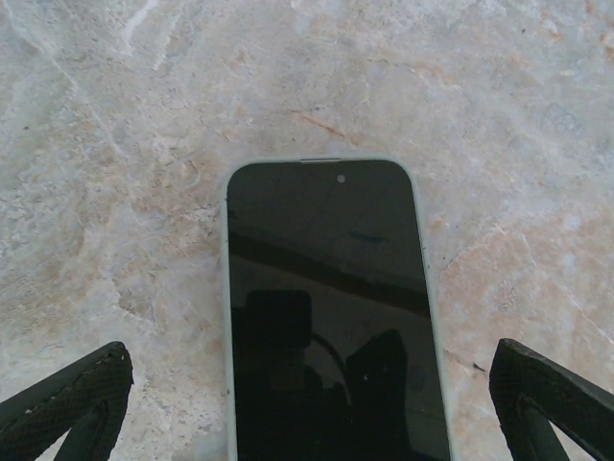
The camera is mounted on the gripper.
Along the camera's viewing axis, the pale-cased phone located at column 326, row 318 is 0.129 m out.
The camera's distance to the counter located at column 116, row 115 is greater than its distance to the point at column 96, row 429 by 0.069 m.
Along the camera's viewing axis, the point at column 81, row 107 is 0.151 m out.
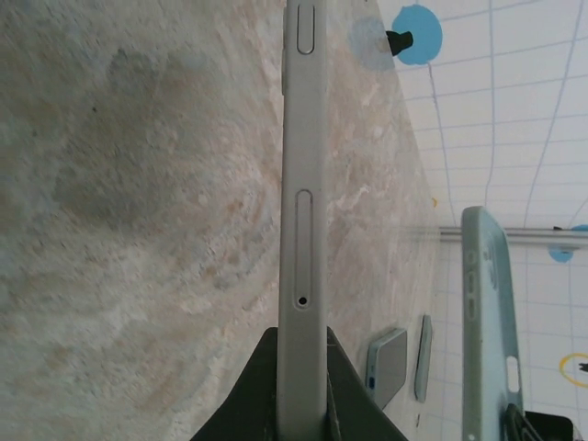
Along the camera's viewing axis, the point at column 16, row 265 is 0.092 m out.
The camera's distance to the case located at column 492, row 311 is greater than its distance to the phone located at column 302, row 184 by 0.144 m.
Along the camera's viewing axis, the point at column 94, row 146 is 0.110 m out.
